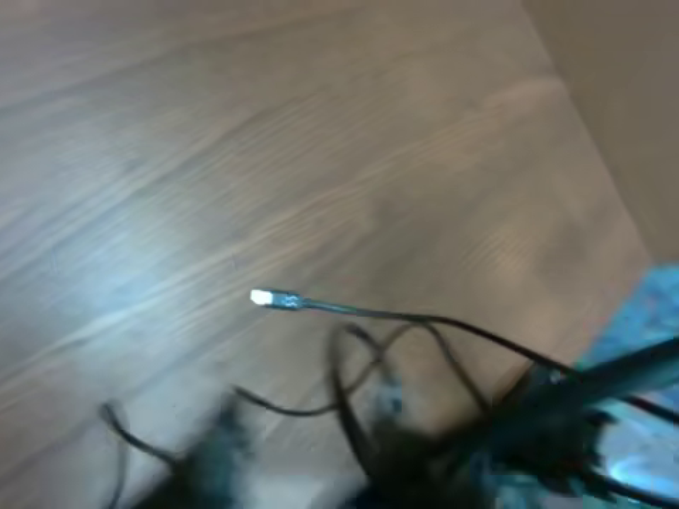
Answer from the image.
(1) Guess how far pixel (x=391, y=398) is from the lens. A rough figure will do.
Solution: 0.56 meters
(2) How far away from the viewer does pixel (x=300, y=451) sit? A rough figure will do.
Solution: 0.49 meters
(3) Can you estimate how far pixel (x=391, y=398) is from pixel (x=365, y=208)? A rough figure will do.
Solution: 0.24 meters
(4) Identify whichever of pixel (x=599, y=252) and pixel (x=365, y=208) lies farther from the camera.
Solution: Pixel (x=599, y=252)
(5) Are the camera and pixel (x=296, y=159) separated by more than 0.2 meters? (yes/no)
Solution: Yes
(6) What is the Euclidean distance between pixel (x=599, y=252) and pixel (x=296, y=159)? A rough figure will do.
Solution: 0.59 meters
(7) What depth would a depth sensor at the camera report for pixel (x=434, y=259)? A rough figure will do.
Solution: 0.63 meters
